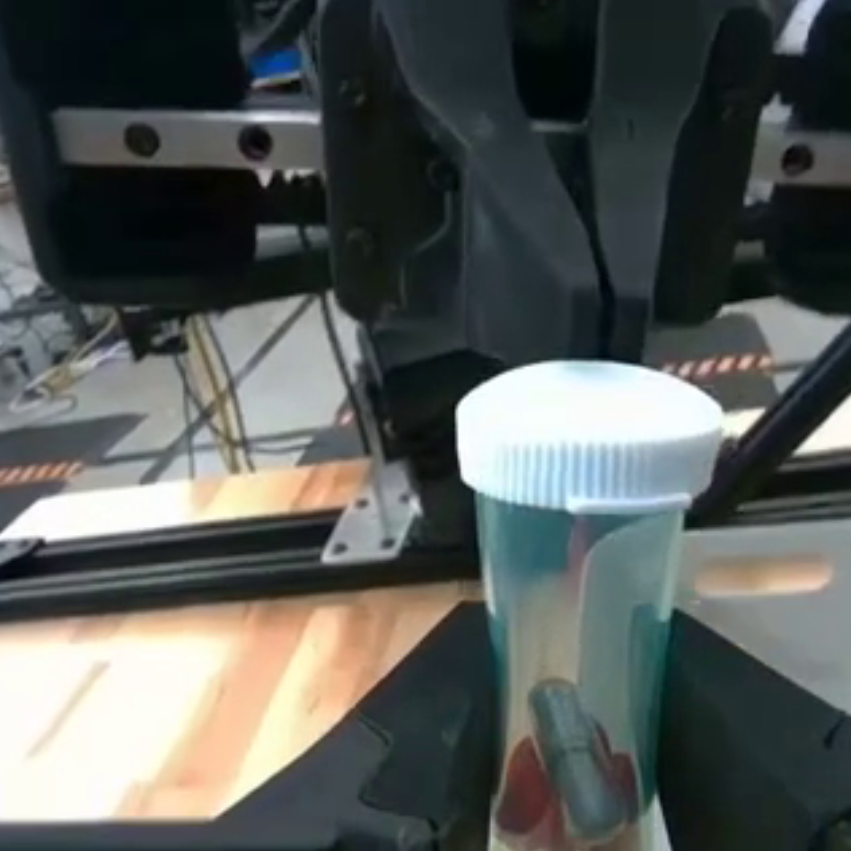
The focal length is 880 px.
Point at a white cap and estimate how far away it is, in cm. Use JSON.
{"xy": [588, 437], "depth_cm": 8.0}
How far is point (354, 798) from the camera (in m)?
0.06
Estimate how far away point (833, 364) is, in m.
0.44
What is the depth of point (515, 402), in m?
0.09
